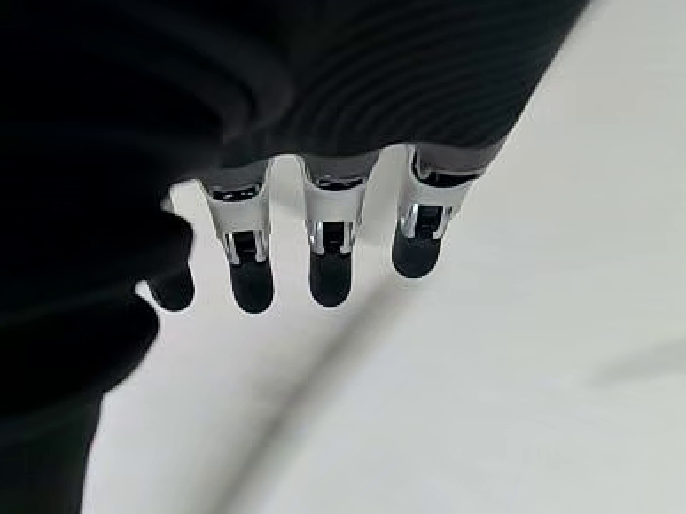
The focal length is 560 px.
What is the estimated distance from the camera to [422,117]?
9.6 centimetres

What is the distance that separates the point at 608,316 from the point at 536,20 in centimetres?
27.7

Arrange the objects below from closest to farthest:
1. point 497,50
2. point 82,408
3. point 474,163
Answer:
1. point 82,408
2. point 497,50
3. point 474,163

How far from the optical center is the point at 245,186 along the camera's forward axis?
5.60 inches

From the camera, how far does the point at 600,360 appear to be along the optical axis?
303mm

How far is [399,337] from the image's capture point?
0.413 m

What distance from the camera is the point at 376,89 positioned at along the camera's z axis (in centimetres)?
8.6

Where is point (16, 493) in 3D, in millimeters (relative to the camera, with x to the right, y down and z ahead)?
(-37, 27, 58)

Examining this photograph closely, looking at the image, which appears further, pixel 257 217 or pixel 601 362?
pixel 601 362

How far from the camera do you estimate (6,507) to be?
57 millimetres

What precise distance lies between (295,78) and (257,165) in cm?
5.2

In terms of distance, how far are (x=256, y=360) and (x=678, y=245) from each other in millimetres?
263

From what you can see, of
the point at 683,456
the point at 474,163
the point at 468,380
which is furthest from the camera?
the point at 468,380

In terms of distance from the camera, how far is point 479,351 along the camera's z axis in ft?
1.163

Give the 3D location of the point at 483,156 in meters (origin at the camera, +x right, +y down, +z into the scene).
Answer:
(0.029, -0.020, 0.126)

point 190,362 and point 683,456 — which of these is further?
point 190,362

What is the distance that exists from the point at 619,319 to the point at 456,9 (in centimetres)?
28.3

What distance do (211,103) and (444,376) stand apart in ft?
1.041

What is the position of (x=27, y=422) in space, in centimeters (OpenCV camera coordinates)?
(-3.4, 1.8, 5.5)

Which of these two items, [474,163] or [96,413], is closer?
[96,413]

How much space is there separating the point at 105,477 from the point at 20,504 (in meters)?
0.360

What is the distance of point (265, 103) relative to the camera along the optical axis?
75 millimetres

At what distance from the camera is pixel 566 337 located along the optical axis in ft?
1.068
